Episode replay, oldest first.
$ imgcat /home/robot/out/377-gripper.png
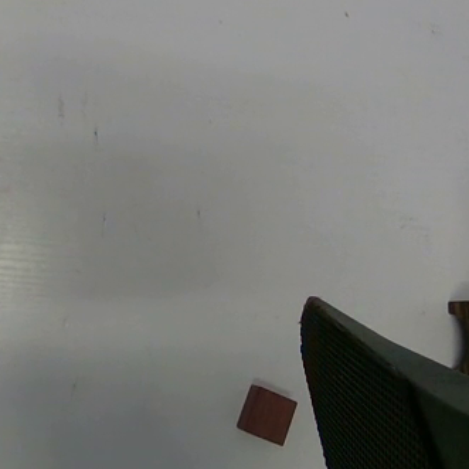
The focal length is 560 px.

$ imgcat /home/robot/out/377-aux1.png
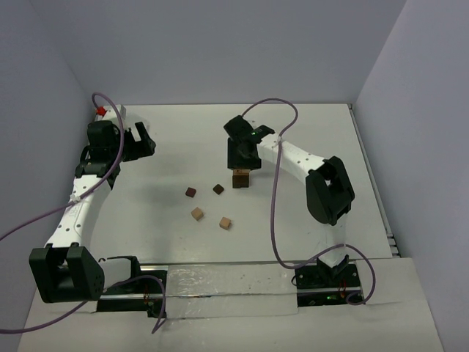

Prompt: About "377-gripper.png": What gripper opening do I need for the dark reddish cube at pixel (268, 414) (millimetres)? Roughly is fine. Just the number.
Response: 32

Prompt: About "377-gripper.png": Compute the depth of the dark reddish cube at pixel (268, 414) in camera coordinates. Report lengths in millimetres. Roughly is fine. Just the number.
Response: 353

